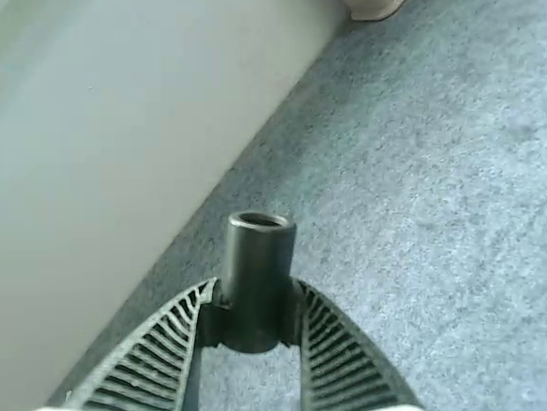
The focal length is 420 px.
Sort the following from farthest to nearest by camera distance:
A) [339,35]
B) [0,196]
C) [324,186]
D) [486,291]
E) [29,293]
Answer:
1. [339,35]
2. [29,293]
3. [0,196]
4. [324,186]
5. [486,291]

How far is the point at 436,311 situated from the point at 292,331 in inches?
5.45

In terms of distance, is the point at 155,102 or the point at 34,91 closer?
the point at 34,91

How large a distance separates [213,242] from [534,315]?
0.28 meters

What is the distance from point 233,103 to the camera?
1.457 ft

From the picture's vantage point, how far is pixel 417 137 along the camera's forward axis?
11.83 inches

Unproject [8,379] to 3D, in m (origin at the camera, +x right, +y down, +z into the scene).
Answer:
(-0.270, 0.177, 0.434)

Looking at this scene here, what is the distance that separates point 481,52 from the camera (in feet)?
1.00

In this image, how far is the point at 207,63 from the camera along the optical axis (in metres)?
0.42

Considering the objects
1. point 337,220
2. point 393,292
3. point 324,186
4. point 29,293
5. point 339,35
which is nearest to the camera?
point 393,292

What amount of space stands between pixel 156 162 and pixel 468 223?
300mm

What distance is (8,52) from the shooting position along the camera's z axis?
342 millimetres

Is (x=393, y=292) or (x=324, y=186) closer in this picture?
(x=393, y=292)

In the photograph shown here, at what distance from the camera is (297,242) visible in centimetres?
32.5

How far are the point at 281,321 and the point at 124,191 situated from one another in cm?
34.6

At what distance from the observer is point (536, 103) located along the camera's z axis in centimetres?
25.0

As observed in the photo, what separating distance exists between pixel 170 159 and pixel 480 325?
0.32 metres

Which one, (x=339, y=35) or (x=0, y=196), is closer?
(x=0, y=196)

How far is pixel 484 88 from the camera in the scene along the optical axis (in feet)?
0.93

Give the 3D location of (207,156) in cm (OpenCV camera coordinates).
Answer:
(-7.0, -5.2, 45.0)

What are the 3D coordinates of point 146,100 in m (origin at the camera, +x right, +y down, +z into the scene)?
(-0.120, -0.099, 0.404)

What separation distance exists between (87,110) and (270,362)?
0.27m

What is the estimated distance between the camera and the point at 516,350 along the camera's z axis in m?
0.19
